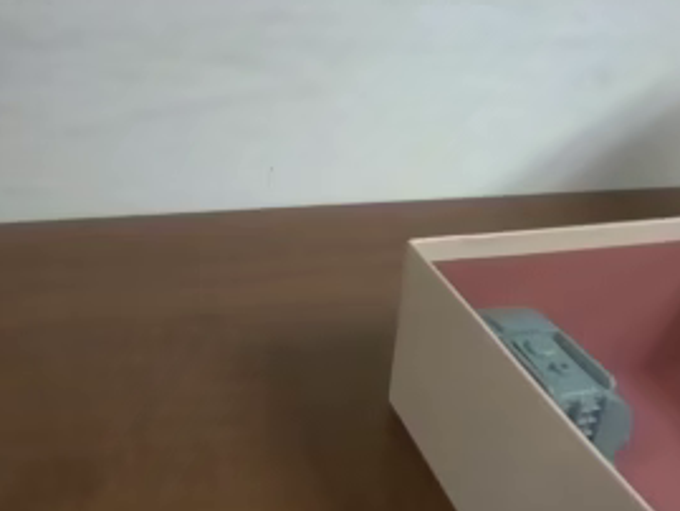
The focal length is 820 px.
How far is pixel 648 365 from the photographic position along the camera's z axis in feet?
1.527

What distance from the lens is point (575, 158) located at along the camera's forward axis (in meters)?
0.706

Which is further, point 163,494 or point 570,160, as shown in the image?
point 570,160

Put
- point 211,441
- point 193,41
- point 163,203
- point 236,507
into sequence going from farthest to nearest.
point 163,203 → point 193,41 → point 211,441 → point 236,507

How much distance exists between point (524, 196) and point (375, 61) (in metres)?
0.180

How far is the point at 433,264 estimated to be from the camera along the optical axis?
1.286 feet

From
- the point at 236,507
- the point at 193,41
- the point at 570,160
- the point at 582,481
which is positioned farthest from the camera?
the point at 570,160

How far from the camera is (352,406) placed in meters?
0.425

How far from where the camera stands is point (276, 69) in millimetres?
603

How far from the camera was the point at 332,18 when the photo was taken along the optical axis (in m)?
0.598

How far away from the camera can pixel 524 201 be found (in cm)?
69.5

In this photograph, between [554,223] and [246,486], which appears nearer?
[246,486]

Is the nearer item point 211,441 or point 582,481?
point 582,481

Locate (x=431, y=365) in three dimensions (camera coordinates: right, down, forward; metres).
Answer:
(0.041, 0.050, 0.376)

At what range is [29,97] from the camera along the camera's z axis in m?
0.561

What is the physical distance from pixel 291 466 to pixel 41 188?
0.326 m

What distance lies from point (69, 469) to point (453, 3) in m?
0.433

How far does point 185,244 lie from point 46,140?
0.125m

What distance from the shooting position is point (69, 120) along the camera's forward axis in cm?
57.6

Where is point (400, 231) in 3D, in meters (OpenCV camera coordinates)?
(0.044, -0.017, 0.626)

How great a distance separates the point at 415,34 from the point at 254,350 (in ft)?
0.941

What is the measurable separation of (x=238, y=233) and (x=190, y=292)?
0.095 metres

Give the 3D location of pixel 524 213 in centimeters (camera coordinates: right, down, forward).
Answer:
(14.5, -3.2, 67.4)
